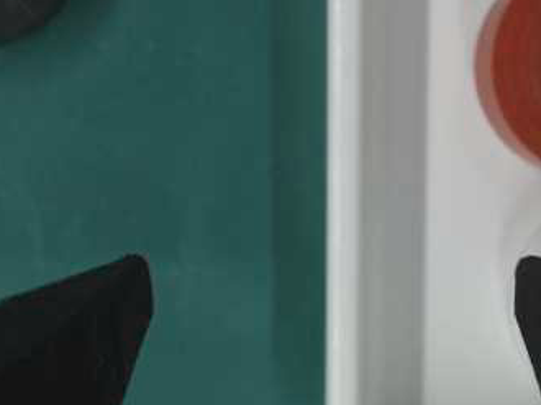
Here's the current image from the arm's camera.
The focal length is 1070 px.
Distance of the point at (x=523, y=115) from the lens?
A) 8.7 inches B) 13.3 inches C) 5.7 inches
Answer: B
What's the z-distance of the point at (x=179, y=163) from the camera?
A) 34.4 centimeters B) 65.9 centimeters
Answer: A
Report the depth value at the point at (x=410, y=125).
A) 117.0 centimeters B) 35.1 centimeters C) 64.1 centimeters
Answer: B
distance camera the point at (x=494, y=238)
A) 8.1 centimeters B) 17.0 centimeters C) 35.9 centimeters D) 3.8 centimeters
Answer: C
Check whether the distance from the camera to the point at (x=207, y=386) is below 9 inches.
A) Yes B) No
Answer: B
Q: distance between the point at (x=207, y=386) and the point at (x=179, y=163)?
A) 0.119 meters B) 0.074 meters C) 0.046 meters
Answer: B
